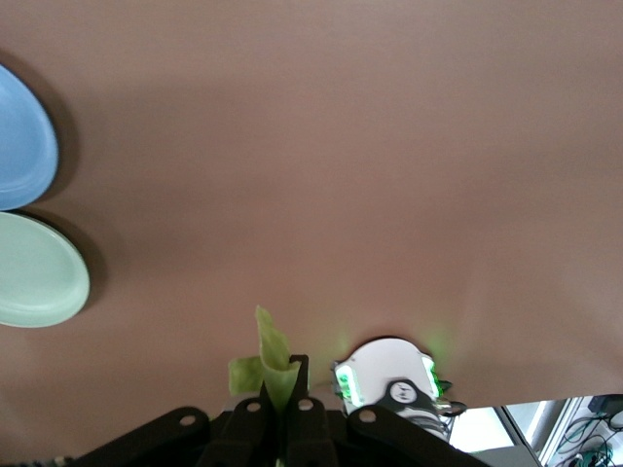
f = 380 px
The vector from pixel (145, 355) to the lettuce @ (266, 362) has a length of 61.5 centimeters.
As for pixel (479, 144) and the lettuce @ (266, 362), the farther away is pixel (479, 144).
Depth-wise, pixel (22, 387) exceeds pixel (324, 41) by 22.4 centimeters.
